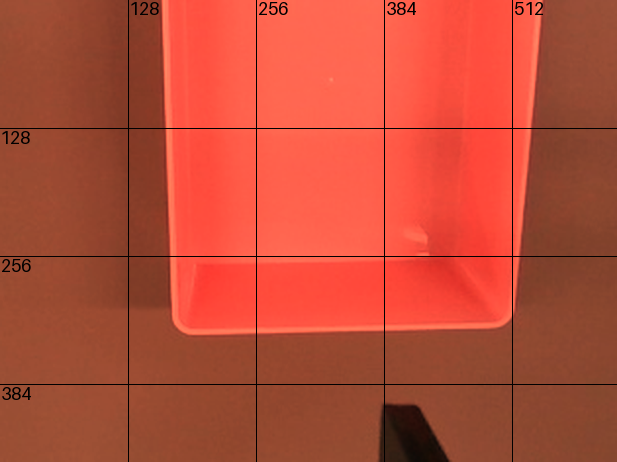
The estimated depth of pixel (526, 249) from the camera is 65.5 centimetres.
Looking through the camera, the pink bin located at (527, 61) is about 50.2 centimetres away.
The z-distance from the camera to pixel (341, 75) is 58.5 centimetres.
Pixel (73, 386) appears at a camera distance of 65.1 centimetres.
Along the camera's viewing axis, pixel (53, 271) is 61.2 centimetres out.
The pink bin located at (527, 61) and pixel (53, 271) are 39.5 centimetres apart.
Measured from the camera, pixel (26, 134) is 56.9 centimetres away.
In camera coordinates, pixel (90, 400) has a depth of 65.7 centimetres.
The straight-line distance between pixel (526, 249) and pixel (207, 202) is 26.6 centimetres.
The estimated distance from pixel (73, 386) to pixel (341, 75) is 34.8 centimetres.
